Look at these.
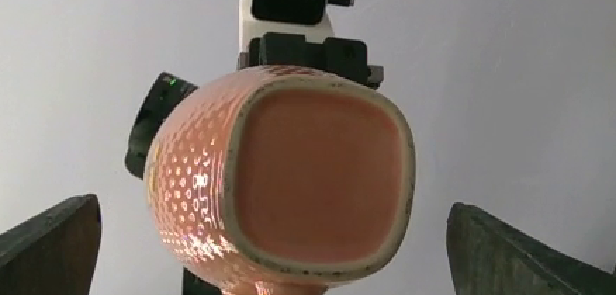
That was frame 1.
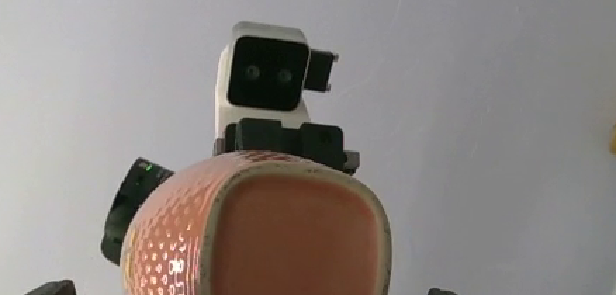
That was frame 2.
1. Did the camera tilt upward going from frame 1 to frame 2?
yes
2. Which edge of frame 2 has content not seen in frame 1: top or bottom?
top
